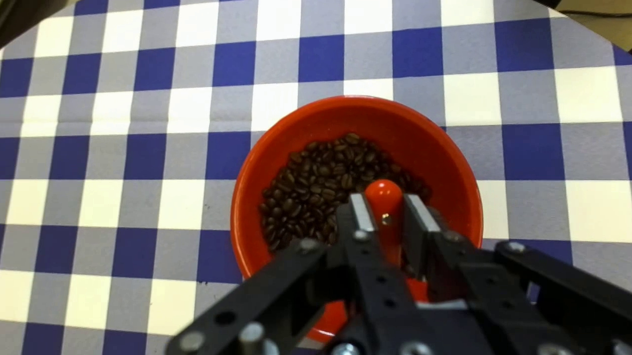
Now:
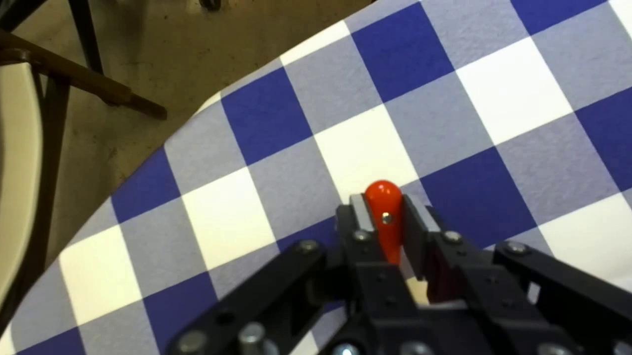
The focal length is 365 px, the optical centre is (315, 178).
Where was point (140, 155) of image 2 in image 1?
hidden
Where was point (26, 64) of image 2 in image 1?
out of view
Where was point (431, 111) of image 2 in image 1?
[239, 12]
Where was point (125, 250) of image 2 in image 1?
[72, 29]
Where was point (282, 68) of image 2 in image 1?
out of view
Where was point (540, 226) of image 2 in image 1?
[256, 84]
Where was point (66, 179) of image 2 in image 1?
hidden
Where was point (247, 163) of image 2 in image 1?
[145, 7]
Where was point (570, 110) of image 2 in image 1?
[299, 34]
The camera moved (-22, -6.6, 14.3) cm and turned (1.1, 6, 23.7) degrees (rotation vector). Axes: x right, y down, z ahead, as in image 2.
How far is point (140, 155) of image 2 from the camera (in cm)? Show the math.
Same point in image 1: hidden, so can't triangulate
Depth by eye ≈ 100.2 cm
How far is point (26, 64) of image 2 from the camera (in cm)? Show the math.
Same point in image 1: out of view, so can't triangulate
Depth by eye ≈ 57.2 cm
